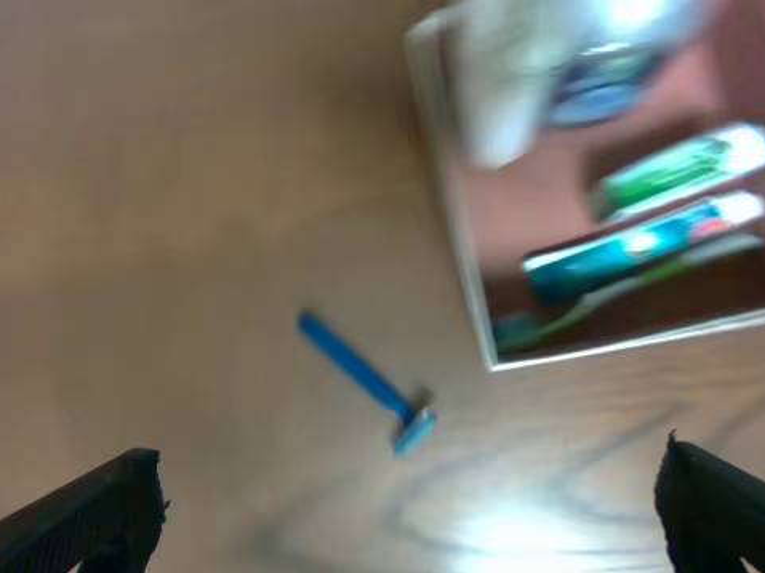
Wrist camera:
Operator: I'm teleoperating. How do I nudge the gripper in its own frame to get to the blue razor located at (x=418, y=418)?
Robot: 1.4 cm right; 16.1 cm down; 20.7 cm forward
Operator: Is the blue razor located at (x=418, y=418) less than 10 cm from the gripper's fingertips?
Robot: no
